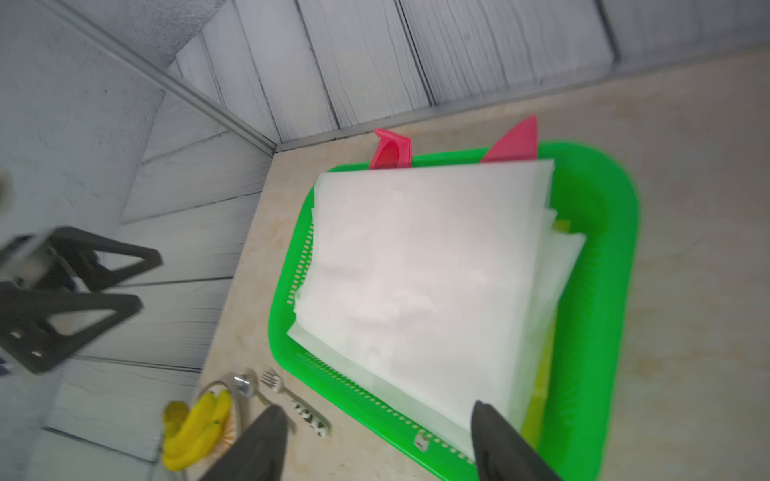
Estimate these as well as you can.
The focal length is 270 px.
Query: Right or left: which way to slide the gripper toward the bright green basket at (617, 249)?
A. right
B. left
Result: A
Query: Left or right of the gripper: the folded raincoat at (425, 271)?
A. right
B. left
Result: A
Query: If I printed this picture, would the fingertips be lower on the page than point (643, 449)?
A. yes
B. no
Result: B
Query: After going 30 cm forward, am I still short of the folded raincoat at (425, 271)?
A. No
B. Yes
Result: A
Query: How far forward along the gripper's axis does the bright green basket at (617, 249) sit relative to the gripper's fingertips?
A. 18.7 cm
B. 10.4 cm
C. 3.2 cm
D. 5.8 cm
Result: B
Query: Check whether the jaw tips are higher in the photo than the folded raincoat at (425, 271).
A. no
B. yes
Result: A
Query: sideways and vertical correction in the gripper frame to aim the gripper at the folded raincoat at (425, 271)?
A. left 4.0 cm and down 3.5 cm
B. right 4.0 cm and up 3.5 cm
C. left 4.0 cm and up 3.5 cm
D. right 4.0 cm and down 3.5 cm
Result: D
